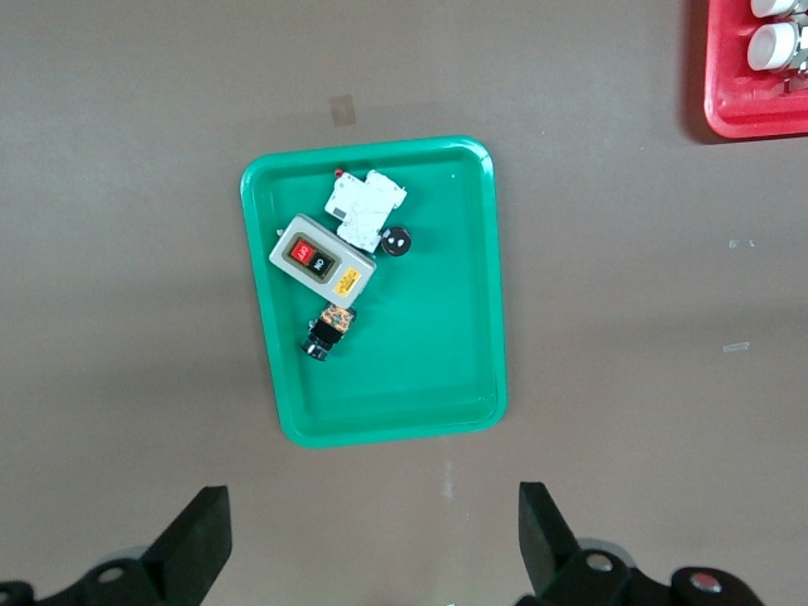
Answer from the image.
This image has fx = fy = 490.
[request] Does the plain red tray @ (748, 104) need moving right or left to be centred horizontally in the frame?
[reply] left
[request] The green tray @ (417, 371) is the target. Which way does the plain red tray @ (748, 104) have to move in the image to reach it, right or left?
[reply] left
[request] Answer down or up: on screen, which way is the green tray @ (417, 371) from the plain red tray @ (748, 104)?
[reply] down
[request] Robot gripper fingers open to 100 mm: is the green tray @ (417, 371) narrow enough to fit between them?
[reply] no
